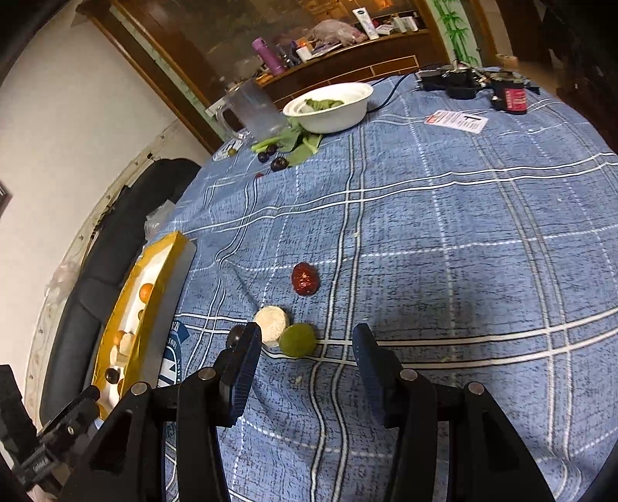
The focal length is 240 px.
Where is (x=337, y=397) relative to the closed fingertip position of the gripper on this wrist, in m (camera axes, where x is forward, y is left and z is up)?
(0.001, -0.019, -0.045)

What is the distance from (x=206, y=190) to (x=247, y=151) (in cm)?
13.6

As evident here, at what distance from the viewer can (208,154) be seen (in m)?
1.567

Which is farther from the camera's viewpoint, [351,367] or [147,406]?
[351,367]

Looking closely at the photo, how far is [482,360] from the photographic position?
100 millimetres

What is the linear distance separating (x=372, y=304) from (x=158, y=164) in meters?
1.446

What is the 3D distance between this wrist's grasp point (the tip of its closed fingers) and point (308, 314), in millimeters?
51

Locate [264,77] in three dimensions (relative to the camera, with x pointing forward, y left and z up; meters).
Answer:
(0.867, 0.199, 0.913)

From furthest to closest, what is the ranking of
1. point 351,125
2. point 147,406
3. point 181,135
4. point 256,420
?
point 181,135 > point 351,125 > point 256,420 > point 147,406

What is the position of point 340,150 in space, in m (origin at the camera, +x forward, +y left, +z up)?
(0.291, -0.048, 0.156)

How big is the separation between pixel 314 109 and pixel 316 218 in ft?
0.799

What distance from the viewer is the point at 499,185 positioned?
0.492 feet

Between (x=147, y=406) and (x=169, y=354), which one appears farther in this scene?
(x=169, y=354)

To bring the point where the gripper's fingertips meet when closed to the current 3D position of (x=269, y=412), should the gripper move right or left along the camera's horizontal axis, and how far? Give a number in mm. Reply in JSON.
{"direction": "left", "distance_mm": 27}

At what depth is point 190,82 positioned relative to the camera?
0.922m

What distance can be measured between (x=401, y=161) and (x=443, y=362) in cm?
20.8

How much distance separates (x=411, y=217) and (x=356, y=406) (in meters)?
0.151

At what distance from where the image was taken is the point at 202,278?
28.6cm

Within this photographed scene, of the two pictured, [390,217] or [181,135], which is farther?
[181,135]

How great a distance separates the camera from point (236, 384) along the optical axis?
7.2 cm

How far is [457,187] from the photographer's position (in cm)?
17.3

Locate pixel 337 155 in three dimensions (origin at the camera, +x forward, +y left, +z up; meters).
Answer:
(0.288, -0.042, 0.146)

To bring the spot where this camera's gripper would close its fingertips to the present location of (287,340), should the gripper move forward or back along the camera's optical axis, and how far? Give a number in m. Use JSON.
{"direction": "forward", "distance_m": 0.027}

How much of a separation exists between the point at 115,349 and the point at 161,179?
3.832ft

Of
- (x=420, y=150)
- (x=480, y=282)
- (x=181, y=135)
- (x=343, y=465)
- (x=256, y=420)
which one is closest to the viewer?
(x=343, y=465)

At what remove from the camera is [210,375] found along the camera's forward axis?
74 millimetres

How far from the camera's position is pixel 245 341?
101mm
